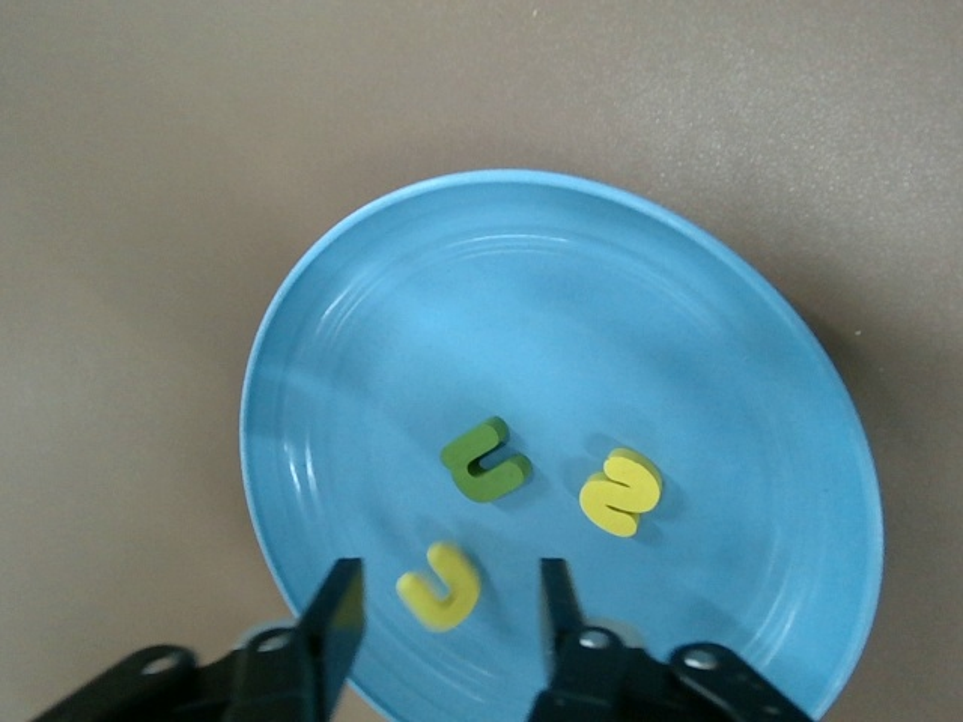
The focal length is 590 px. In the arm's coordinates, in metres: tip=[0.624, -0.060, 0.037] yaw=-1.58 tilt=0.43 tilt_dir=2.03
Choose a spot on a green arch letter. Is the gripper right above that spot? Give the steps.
Green arch letter: at (468, 448)
Going straight down, the gripper lands at: (494, 524)
Error right in the image: about -0.007 m
Error up in the image: about 0.027 m
Image right, in the arm's axes = (cos(yaw), sin(yaw)) = (cos(-1.58), sin(-1.58)) = (-0.009, -1.000)
Image up, in the arm's axes = (-sin(yaw), cos(yaw)) = (1.000, -0.009)
Move = error right * image right + error up * image up = -0.007 * (-0.009, -1.000) + 0.027 * (1.000, -0.009) = (0.027, 0.007) m
Target = tip + move = (0.624, -0.060) + (0.027, 0.007) = (0.651, -0.053) m
Length of the move = sqrt(0.027^2 + 0.007^2) = 0.028 m
Lined up (within 0.02 m)? 0.028 >= 0.02, so no
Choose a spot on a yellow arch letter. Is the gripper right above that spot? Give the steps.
Yellow arch letter: at (462, 591)
Going straight down, the gripper lands at: (494, 524)
Error right in the image: about -0.012 m
Error up in the image: about -0.027 m
Image right, in the arm's axes = (cos(yaw), sin(yaw)) = (cos(-1.58), sin(-1.58)) = (-0.009, -1.000)
Image up, in the arm's axes = (-sin(yaw), cos(yaw)) = (1.000, -0.009)
Move = error right * image right + error up * image up = -0.012 * (-0.009, -1.000) + (-0.027) * (1.000, -0.009) = (-0.027, 0.012) m
Target = tip + move = (0.624, -0.060) + (-0.027, 0.012) = (0.597, -0.048) m
Length of the move = sqrt((-0.027)^2 + 0.012^2) = 0.030 m
Lined up (within 0.02 m)? 0.030 >= 0.02, so no
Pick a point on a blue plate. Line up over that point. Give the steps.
Blue plate: at (525, 301)
Going straight down, the gripper lands at: (494, 524)
Error right in the image: about 0.010 m
Error up in the image: about 0.075 m
Image right, in the arm's axes = (cos(yaw), sin(yaw)) = (cos(-1.58), sin(-1.58)) = (-0.009, -1.000)
Image up, in the arm's axes = (-sin(yaw), cos(yaw)) = (1.000, -0.009)
Move = error right * image right + error up * image up = 0.010 * (-0.009, -1.000) + 0.075 * (1.000, -0.009) = (0.075, -0.011) m
Target = tip + move = (0.624, -0.060) + (0.075, -0.011) = (0.699, -0.071) m
Length of the move = sqrt(0.075^2 + (-0.011)^2) = 0.076 m
Lined up to begin with (within 0.02 m)? 0.076 >= 0.02, so no
